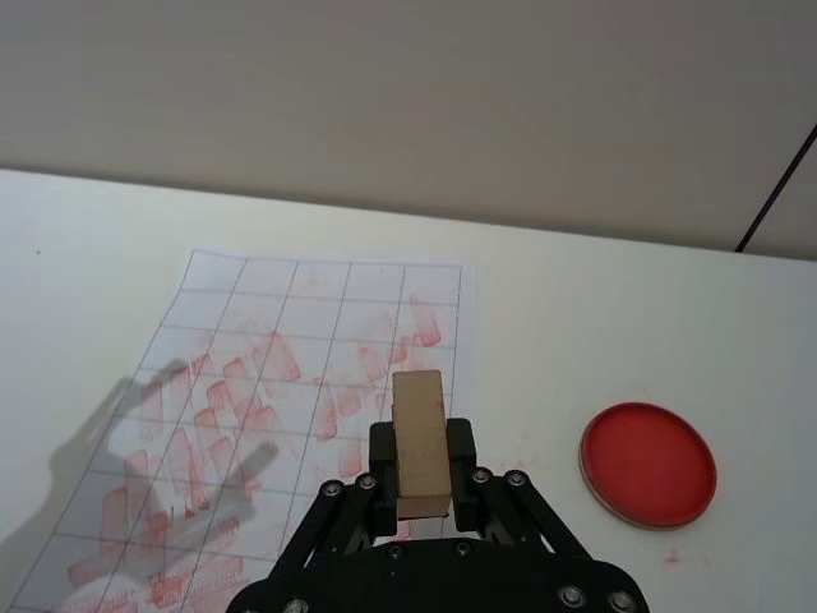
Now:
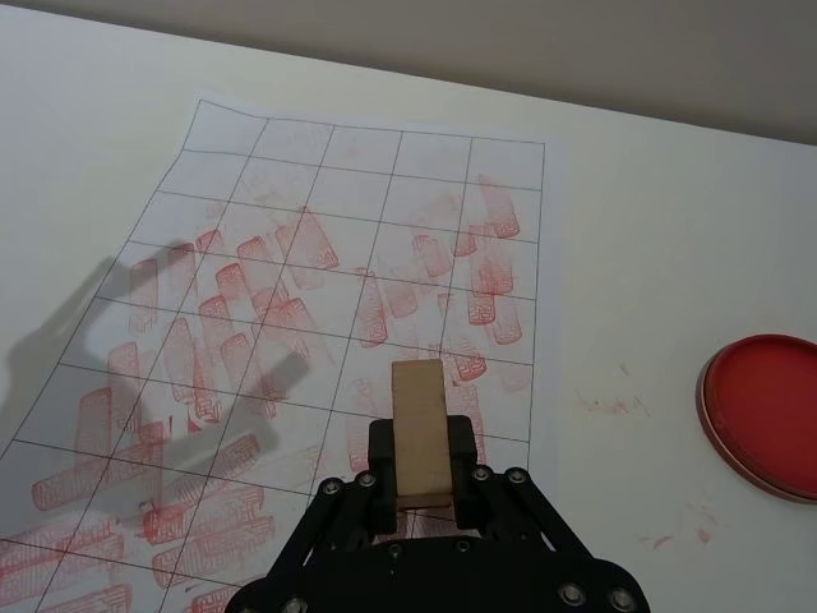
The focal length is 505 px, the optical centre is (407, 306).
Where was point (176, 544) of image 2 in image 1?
[177, 606]
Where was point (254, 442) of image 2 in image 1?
[236, 523]
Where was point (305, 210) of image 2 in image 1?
[275, 333]
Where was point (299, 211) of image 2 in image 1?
[270, 334]
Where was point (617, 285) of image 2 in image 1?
[515, 377]
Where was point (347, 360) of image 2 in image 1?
[306, 453]
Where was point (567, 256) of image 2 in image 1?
[477, 356]
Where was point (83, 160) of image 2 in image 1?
[104, 304]
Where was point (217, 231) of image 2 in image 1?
[207, 356]
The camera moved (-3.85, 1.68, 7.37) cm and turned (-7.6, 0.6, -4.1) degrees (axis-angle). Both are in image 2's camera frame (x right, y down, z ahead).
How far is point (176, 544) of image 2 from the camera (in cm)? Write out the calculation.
Same point in image 1: (177, 606)
Lens distortion: small
Corrected for the turn = (177, 606) rotated by (7.6, -0.6, 4.1) degrees = (168, 507)
Parallax in y = 507 − 544 = -37 px
Pixels from centre = 507 − 306 = 201 px
Depth = (focal length × move down − pixels from centre × move ahead) ÷ parallax = (505 × 1.68 − 201 × 7.37) ÷ (-37) = (848.4 − 1481.37) ÷ (-37) = -632.97 ÷ (-37) = 17.1 cm
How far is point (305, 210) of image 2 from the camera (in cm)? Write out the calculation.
Same point in image 1: (275, 333)
Lens distortion: small
Corrected for the turn = (275, 333) rotated by (7.6, -0.6, 4.1) degrees = (270, 256)
Parallax in y = 256 − 210 = 46 px
Pixels from centre = 256 − 306 = -50 px
Depth = (focal length × move down − pixels from centre × move ahead) ÷ parallax = (505 × 1.68 − (-50) × 7.37) ÷ 46 = (848.4 − (-368.5)) ÷ 46 = 1216.9 ÷ 46 = 26.5 cm
